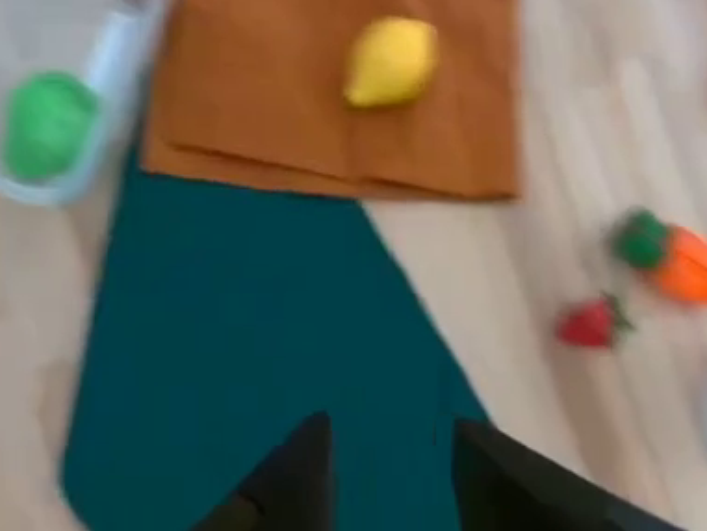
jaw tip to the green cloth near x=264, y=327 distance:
24.7cm.
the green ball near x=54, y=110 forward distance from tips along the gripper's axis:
21.8cm.
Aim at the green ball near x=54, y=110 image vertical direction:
Up.
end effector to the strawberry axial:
24.9cm.
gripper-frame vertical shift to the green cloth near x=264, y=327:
Down: 6.1cm.
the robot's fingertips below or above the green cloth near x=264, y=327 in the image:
Below.
